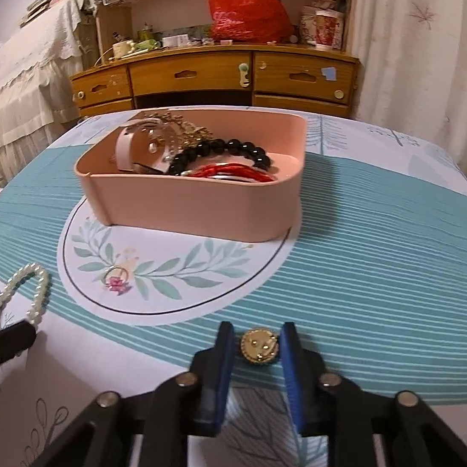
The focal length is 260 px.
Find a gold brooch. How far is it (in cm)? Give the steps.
Pixel: (259, 344)
Endpoints: (259, 328), (259, 364)
Size in pixels = 364 - 328 = 36 px
Actual size: about 1.7 cm
Distance = focal length * actual size / size in pixels = 260 * 1.7 / 36 = 12.3 cm
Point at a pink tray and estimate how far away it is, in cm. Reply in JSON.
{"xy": [240, 212], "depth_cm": 15.2}
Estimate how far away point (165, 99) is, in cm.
84.1
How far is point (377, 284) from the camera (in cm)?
15.2
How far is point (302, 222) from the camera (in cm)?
18.6
